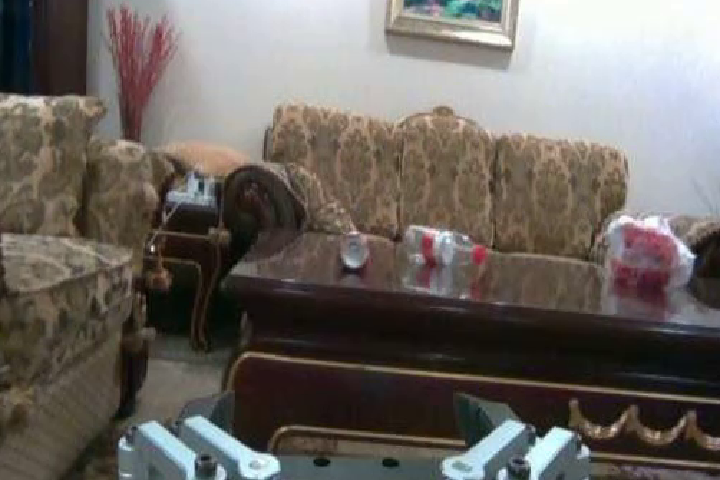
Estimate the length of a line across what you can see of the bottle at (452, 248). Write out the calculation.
True size ~ 20.7 cm
Edges: (403, 241), (485, 254)
Size in pixels = sqrt((485 - 403)**2 + (254 - 241)**2) = 83 px
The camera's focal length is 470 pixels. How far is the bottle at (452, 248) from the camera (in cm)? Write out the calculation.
Distance from the camera = focal length * true size / size in pixels = 470 * 20.7 / 83 = 117.2 cm
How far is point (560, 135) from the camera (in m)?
2.936
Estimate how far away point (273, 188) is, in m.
2.003
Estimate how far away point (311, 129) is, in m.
2.597
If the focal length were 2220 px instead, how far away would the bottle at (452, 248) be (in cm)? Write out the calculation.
Distance from the camera = focal length * true size / size in pixels = 2220 * 20.7 / 83 = 553.7 cm
